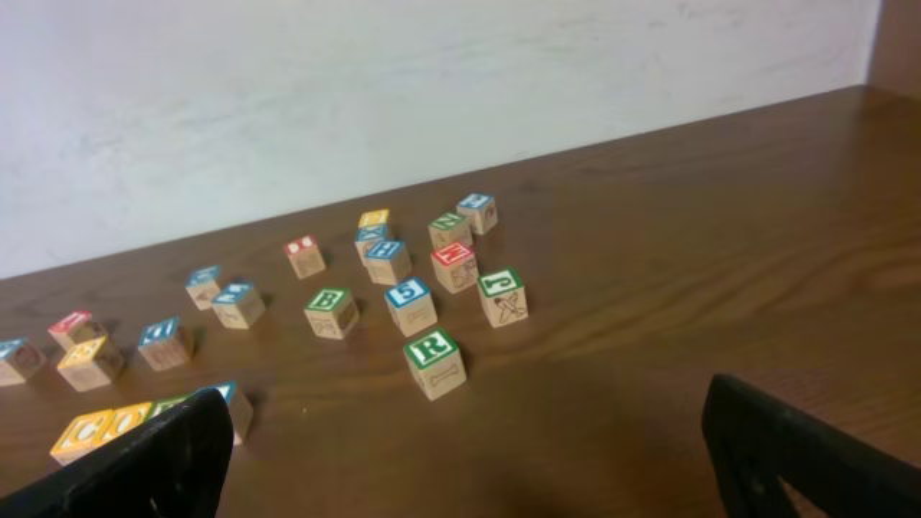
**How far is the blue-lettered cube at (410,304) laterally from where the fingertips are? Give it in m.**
0.036 m left.

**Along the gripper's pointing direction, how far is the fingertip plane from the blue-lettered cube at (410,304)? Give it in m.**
0.240 m.

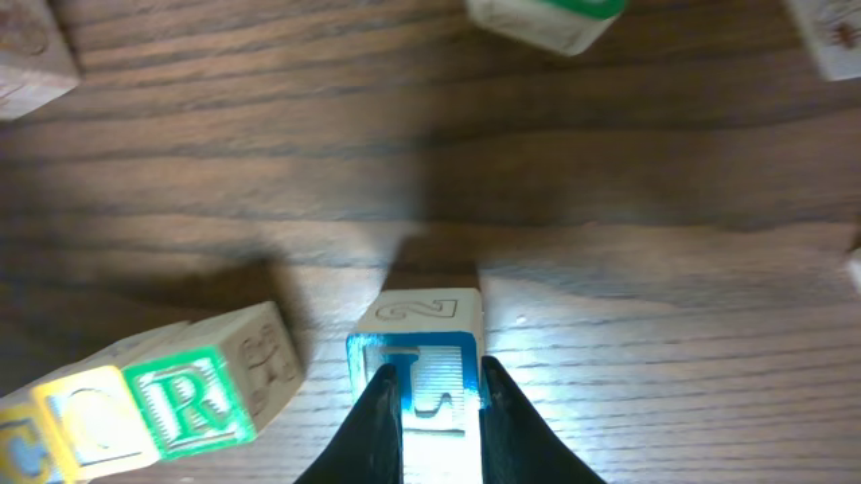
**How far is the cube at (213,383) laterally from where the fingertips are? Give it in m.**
0.053 m left.

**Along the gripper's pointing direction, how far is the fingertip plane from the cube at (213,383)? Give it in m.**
0.011 m.

